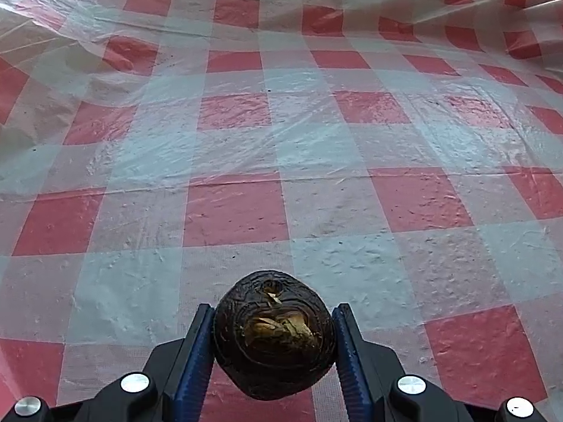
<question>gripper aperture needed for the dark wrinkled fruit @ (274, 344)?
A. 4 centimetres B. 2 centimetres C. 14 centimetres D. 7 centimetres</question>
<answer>A</answer>
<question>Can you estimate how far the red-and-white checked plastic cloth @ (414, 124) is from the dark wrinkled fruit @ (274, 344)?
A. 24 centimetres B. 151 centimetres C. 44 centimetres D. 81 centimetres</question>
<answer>A</answer>
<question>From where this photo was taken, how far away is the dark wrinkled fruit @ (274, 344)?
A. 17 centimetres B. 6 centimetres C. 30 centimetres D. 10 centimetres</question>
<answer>D</answer>
